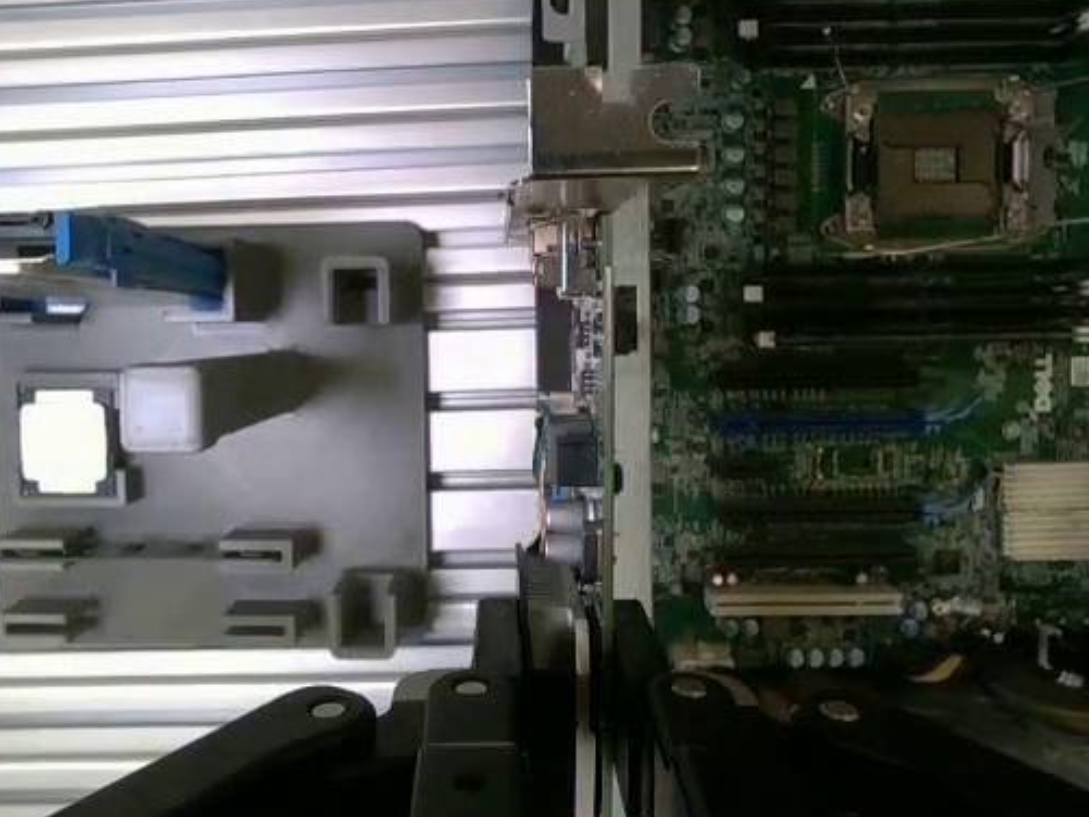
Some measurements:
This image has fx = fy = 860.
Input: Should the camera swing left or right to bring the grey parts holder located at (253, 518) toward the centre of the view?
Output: left
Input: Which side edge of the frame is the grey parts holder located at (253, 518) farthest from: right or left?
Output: right
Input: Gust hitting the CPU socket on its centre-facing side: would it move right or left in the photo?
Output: right
